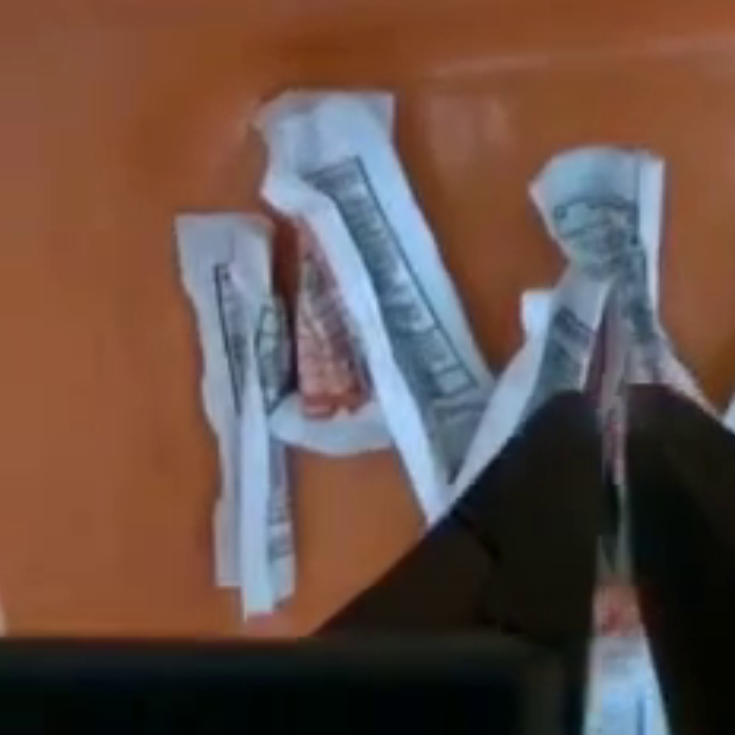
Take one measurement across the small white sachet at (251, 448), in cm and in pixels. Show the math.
True size: about 6.5 cm
Edges: (223, 217), (271, 611)
Apparent size = sqrt((271 - 223)^2 + (611 - 217)^2) = 397 px
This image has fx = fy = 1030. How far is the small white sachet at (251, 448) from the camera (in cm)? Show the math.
Depth = focal length * true size / apparent size = 1030 * 6.5 / 397 = 16.9 cm
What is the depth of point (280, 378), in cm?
16.3
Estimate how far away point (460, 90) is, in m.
0.155
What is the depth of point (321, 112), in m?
0.149
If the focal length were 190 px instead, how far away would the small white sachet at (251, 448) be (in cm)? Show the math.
Depth = focal length * true size / apparent size = 190 * 6.5 / 397 = 3.1 cm
